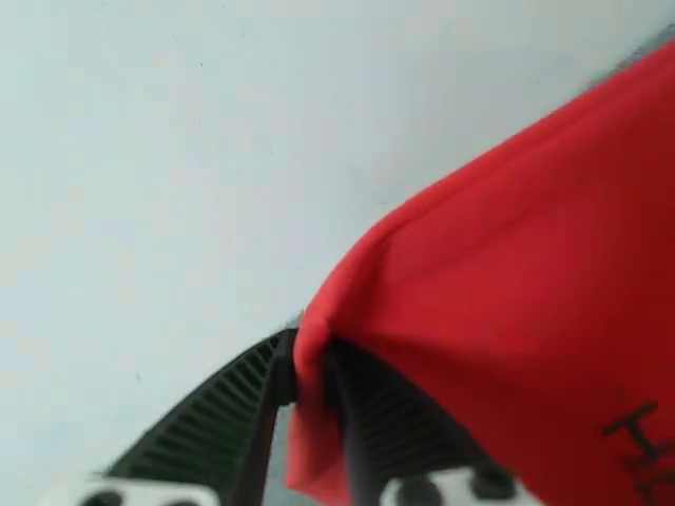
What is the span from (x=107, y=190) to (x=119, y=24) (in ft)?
0.33

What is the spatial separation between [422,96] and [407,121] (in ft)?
0.05

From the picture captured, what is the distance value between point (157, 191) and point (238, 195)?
0.171ft

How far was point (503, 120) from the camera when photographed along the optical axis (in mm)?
252

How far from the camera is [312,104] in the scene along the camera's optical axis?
0.29m

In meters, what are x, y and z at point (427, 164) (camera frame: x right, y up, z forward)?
(0.054, 0.046, 0.263)

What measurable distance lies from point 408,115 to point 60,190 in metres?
0.22

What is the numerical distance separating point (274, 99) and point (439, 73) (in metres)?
0.10

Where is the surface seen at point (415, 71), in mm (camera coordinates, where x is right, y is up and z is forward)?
(50, 102, 276)

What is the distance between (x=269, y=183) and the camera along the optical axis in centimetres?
29.6

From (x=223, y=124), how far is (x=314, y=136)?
5.7 cm

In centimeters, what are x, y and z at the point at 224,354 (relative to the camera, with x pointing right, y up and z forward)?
(-5.9, -6.0, 27.2)

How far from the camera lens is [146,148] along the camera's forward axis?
0.30 m

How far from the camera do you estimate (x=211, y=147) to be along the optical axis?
11.71 inches

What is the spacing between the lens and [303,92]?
287 millimetres

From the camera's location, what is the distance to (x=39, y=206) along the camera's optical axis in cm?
31.1

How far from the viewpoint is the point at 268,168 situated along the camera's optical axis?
29.6 centimetres

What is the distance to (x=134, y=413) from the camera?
28.6 cm
